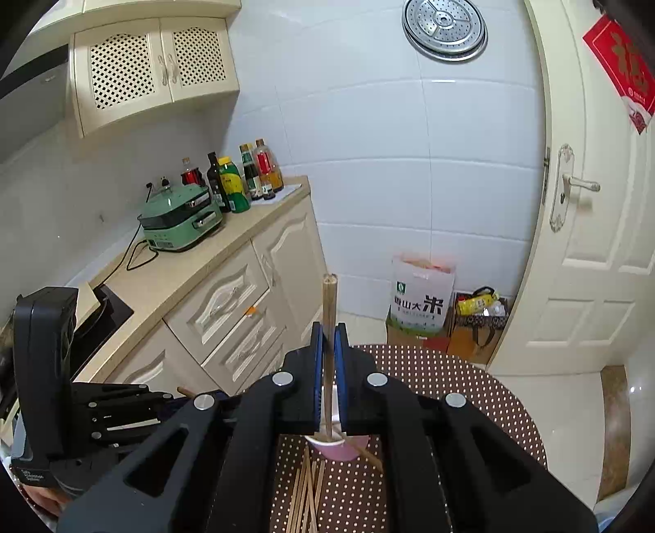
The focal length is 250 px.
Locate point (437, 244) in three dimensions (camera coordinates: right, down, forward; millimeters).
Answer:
(446, -90, 955)

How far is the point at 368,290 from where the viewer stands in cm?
127.4

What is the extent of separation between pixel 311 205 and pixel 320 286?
41.9 cm

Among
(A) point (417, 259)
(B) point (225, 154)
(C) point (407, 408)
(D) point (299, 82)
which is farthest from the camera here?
(B) point (225, 154)

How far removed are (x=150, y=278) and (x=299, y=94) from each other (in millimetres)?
859

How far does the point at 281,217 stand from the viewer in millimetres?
937

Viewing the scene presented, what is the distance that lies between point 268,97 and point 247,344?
99.9cm

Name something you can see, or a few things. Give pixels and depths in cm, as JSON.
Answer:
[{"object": "cup", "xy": [342, 449], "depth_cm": 24.1}]

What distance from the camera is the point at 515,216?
2.386 ft

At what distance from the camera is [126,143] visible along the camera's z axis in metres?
0.723

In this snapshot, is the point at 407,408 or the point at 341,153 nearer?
the point at 407,408

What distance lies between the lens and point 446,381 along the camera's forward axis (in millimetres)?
349

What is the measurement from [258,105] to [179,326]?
0.935 metres

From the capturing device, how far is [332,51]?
0.664m

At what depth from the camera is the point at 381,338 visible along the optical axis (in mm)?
1268

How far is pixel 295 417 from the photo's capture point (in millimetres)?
65

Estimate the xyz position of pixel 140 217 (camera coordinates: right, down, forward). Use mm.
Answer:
(-718, -191, 759)

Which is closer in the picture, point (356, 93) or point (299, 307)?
point (356, 93)
